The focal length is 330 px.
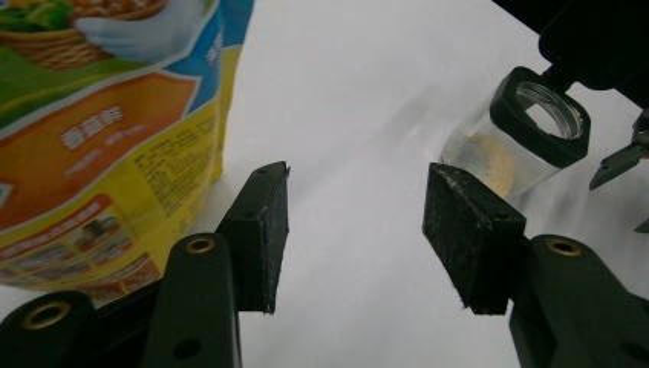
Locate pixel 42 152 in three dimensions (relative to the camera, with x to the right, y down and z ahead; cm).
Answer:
(-7.6, -0.8, 8.8)

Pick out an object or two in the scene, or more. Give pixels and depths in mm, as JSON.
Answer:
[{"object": "bag", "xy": [100, 115], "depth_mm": 96}]

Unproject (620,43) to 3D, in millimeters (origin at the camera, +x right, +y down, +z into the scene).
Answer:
(219, -104, 245)

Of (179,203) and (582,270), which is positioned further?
(179,203)

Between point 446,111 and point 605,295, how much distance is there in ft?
1.02

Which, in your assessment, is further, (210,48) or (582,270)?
(210,48)

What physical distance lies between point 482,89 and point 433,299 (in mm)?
264

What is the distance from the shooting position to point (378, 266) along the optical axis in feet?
0.77

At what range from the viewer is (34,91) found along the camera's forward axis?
7.9cm

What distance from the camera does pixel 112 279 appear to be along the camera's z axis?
0.484 feet

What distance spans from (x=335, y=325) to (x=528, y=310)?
0.15 metres

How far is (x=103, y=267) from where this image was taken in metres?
0.14

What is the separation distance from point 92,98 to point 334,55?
0.891 feet

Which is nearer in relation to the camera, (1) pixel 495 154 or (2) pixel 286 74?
(1) pixel 495 154

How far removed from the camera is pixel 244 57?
0.29 meters

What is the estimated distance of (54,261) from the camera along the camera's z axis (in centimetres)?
11.5

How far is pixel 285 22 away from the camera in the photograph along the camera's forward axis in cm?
33.4

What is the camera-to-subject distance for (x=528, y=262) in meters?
0.07
